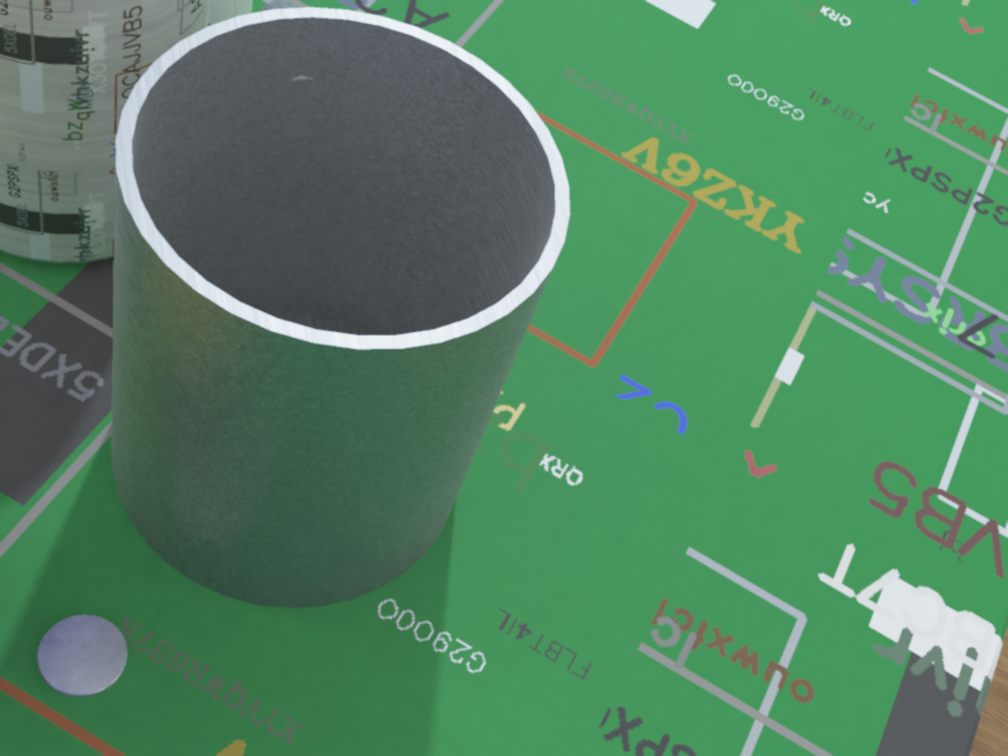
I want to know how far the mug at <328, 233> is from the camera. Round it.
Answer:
~0.36 metres.
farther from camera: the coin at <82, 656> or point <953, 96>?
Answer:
Point <953, 96>.
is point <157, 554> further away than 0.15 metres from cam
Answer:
Yes.
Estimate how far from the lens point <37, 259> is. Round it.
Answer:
~0.38 metres.
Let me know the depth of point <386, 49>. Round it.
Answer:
~0.31 metres.
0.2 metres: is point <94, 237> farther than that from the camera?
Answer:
Yes.
